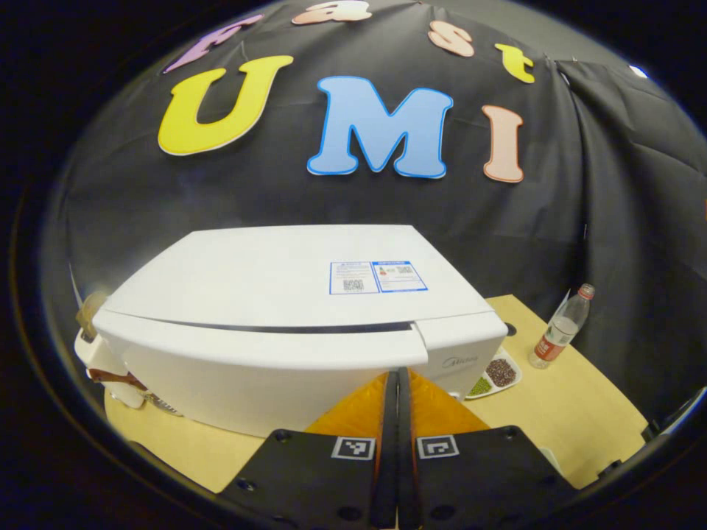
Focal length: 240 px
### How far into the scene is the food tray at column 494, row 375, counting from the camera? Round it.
roughly 35 centimetres

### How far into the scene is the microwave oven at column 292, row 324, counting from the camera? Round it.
roughly 16 centimetres

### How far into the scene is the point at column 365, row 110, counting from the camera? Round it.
roughly 43 centimetres

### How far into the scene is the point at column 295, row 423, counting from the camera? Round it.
roughly 18 centimetres

